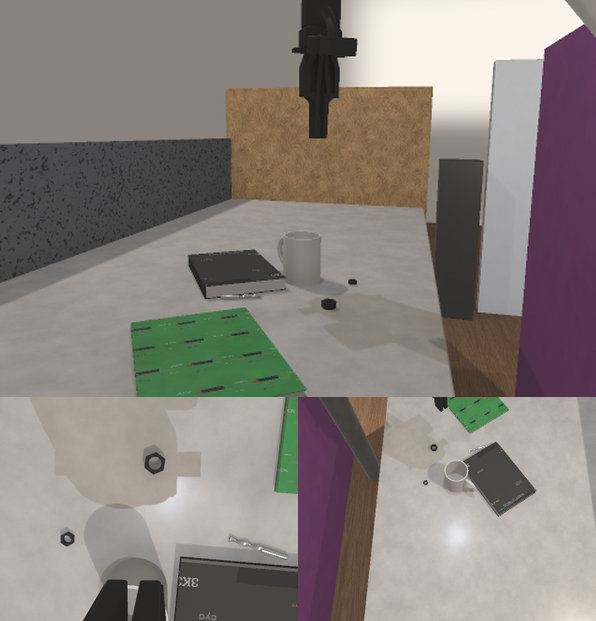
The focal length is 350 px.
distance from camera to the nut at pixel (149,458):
346 mm
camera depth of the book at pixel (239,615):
354 mm
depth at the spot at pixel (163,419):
351 mm
